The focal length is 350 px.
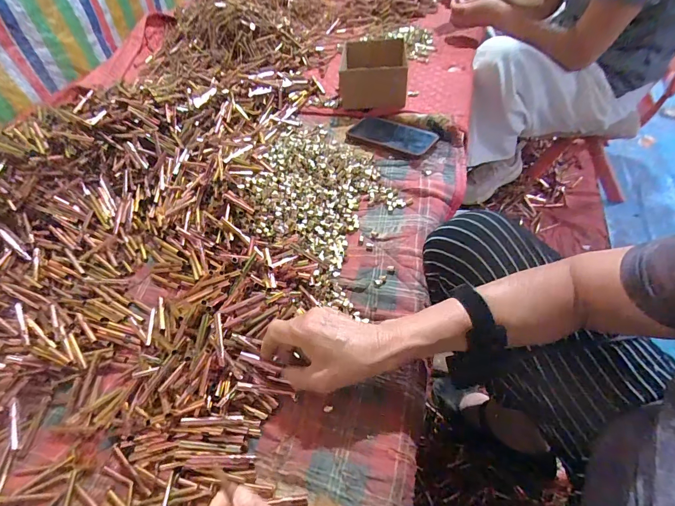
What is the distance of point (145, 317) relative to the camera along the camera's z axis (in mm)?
463

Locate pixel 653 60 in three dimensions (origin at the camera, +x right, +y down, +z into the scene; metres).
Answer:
(0.734, -0.448, 0.804)

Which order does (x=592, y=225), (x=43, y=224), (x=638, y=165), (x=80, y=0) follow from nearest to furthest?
(x=43, y=224) < (x=80, y=0) < (x=592, y=225) < (x=638, y=165)

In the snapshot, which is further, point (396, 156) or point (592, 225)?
point (592, 225)

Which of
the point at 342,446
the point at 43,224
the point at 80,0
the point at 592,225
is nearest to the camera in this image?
the point at 342,446

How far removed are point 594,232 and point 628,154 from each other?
43.8 centimetres

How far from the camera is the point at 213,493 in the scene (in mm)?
316

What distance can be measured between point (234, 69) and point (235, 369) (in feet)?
2.320

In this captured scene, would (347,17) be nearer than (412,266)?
No

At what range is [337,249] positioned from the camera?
48.4 cm

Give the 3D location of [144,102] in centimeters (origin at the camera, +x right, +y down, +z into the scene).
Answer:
(-35.3, -27.5, 63.4)

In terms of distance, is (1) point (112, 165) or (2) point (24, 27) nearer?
(1) point (112, 165)

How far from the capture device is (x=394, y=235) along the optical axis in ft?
1.582

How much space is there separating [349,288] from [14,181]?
0.534 meters

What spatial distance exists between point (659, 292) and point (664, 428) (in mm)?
102

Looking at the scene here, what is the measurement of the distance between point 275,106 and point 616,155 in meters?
1.244

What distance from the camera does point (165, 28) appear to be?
1057 mm

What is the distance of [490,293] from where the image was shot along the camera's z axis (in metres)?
0.337

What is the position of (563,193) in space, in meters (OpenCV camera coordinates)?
(0.744, -0.196, 1.142)

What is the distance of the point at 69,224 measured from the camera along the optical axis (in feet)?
1.796

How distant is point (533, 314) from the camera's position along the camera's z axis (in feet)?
1.051

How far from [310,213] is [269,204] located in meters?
0.059

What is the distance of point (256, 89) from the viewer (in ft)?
2.333
